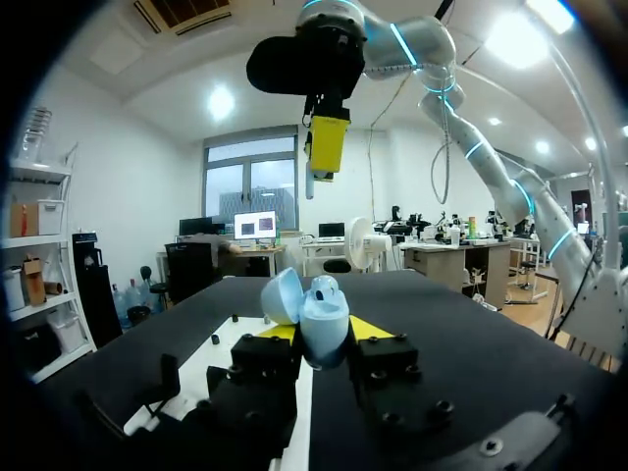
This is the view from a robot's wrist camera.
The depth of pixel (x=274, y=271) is 2.19 m.
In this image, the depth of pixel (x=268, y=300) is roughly 0.10 m.
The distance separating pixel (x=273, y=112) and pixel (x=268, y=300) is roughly 2.86 m.
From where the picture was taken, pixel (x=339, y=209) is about 2.80 m away.
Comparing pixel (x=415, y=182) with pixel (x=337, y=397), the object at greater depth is pixel (x=415, y=182).
